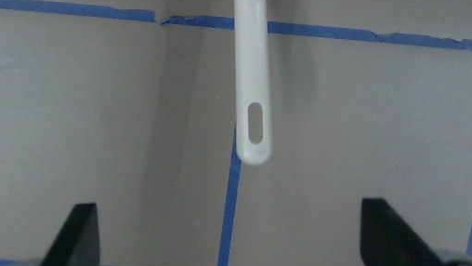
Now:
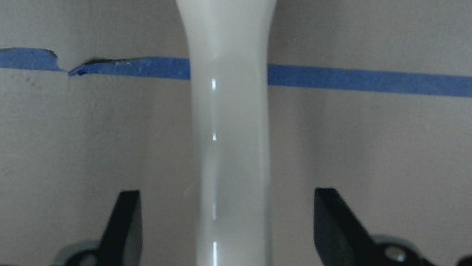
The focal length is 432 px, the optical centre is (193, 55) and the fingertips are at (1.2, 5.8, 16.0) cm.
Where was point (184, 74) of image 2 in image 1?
[220, 25]
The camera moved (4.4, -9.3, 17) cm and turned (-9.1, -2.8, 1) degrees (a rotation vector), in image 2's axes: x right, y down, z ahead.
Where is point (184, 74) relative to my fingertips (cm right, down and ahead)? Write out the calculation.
Same point in image 1: (220, 25)
Lens distortion: small
Corrected for the turn = (220, 25) rotated by (9.1, 2.8, -1) degrees = (241, -46)
Disparity in y = -46 - 74 = -120 px
Pixels from centre = -46 - 55 = -101 px
Depth = (focal length * move down - pixels from centre * move ahead) / disparity = (432 * (-9.3) - (-101) * 17) / (-120) = (-4017.6 - (-1717)) / (-120) = -2300.6 / (-120) = 19.2 cm
Right of the camera = (x - centre x) * depth / focal length = (184 - 193) * 19.2 / 432 = -0.4 cm
Down from the camera = (y - centre y) * depth / focal length = (74 - 55) * 19.2 / 432 = 0.8 cm
Offset = (right, down, depth) - fingertips = (-0.4, 0.8, 19.2) - (1.2, 5.8, 16.0) = (-1.6, -5.0, 3.2) cm
Between the fingers? no
